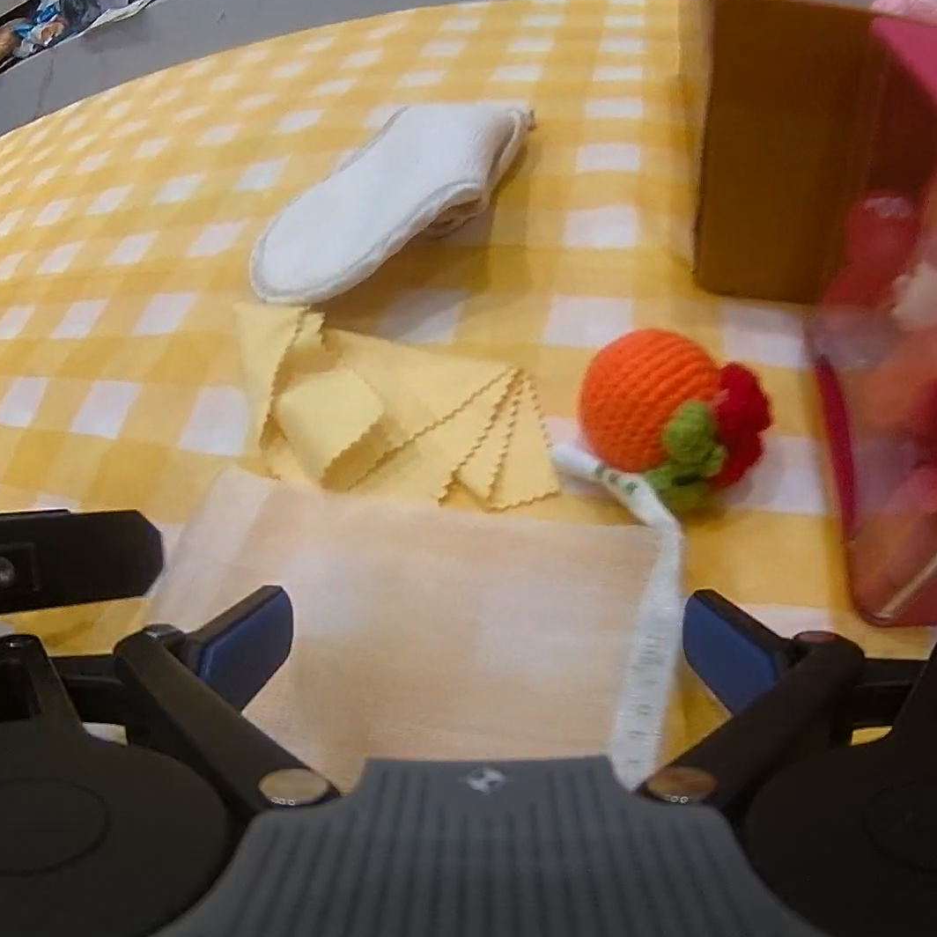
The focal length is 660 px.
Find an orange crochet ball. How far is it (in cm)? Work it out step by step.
Location: (646, 402)
Edge pixels: (596, 453), (684, 337)
Size in pixels = √((684 − 596)² + (453 − 337)²) = 146 px
Physical size ≈ 4.0 cm
Depth = focal length × physical size / size in pixels = 660 × 4.0 / 146 = 18.1 cm
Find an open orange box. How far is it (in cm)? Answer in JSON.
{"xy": [774, 137], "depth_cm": 17.3}
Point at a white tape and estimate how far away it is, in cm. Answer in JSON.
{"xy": [655, 613], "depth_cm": 14.9}
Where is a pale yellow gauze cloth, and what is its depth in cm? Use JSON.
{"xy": [431, 604], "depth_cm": 17.4}
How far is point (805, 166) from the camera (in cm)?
17.8
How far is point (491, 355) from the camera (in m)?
0.228
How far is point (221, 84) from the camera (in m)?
0.452
